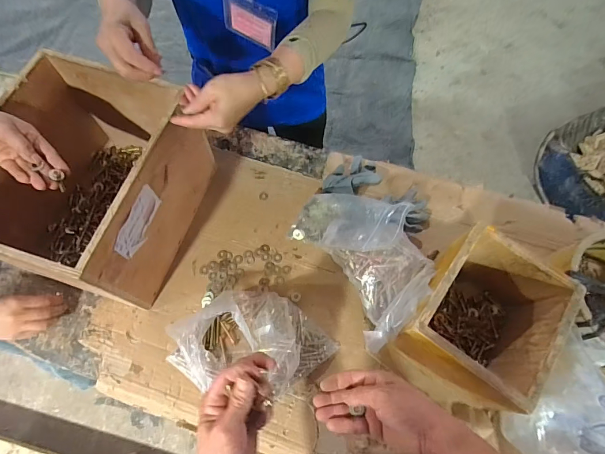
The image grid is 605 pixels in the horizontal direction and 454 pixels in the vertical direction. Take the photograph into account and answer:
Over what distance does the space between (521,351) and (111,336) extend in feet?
2.210

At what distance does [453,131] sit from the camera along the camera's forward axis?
1.670 m

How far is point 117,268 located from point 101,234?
72 mm

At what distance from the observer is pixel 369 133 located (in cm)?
168.7

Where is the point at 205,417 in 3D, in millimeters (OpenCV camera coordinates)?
(-108, 213, 399)

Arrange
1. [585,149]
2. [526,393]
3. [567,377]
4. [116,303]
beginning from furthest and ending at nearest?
[585,149], [116,303], [567,377], [526,393]

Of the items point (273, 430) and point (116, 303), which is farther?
point (116, 303)

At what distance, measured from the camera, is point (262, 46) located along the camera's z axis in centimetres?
63.7

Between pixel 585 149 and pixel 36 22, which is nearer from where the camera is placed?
pixel 585 149

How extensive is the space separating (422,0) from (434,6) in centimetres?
7.8

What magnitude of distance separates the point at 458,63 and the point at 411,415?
73.49 inches

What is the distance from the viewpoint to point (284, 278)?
68.3 cm

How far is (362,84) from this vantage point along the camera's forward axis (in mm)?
1778

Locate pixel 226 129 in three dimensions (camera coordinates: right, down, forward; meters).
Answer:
(-0.107, -0.137, 0.501)

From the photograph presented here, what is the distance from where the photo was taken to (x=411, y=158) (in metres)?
1.659

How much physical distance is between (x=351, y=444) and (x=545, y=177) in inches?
55.73

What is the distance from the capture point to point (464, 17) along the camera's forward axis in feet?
6.187

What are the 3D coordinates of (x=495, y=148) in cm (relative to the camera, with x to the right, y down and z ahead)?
(88.1, -35.7, 162.8)

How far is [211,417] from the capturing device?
15.64 inches

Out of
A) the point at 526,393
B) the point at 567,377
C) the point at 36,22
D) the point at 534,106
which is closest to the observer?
the point at 526,393

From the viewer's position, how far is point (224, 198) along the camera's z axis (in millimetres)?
733

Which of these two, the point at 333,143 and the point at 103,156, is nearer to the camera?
the point at 103,156

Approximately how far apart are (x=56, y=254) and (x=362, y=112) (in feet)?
4.646
